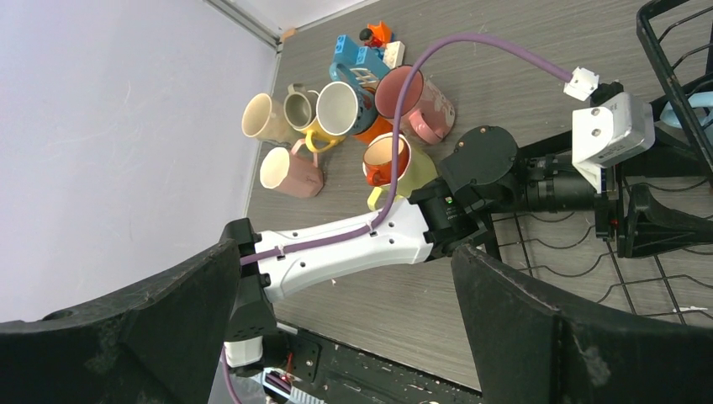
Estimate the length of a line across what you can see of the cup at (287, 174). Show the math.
True size ≈ 11.7 cm
Edge pixels: (261, 183), (317, 164)
Size in the image = √((317 − 261)² + (183 − 164)²) = 59 px
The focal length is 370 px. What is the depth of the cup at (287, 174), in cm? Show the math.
Depth = focal length × true size ÷ size in the image = 370 × 11.7 ÷ 59 = 73.4 cm
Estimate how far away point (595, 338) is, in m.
0.06
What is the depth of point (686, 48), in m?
0.43
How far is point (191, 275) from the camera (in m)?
0.10
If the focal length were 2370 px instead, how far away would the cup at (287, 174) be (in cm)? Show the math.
Depth = focal length × true size ÷ size in the image = 2370 × 11.7 ÷ 59 = 470.0 cm
